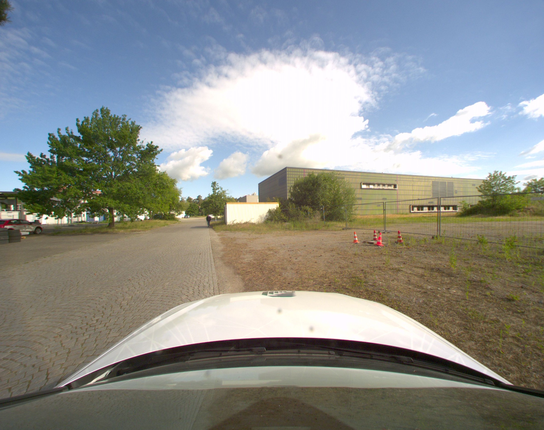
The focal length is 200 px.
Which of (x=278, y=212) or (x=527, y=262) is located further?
(x=278, y=212)

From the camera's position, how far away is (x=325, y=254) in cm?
717

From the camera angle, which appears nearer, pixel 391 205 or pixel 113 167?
pixel 113 167

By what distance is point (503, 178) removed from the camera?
1373 inches

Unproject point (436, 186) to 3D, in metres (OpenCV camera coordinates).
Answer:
(42.39, -7.13, 53.63)

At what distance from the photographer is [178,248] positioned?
30.5ft

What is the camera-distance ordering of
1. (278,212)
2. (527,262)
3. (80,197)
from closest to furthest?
1. (527,262)
2. (80,197)
3. (278,212)

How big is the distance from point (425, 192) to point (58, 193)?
66802mm

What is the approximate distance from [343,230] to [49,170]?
76.4 ft

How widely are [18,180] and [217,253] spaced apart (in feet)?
71.2

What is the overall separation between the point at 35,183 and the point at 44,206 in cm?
302

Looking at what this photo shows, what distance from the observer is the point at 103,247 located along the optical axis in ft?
34.2

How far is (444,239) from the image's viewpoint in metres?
8.19

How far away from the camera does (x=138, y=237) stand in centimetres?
1513

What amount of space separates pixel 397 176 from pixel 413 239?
47.3 m

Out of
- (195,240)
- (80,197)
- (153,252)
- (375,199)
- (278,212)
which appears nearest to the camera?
(153,252)

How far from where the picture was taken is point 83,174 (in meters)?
17.2

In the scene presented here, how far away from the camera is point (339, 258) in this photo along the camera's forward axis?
662 centimetres

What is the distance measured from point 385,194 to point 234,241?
152 ft

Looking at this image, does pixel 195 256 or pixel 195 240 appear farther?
pixel 195 240

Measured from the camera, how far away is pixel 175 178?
3916 cm

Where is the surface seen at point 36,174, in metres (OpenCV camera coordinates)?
(-17.90, -2.93, 15.22)

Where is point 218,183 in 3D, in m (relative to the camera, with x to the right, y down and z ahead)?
(-21.52, -11.17, 76.56)
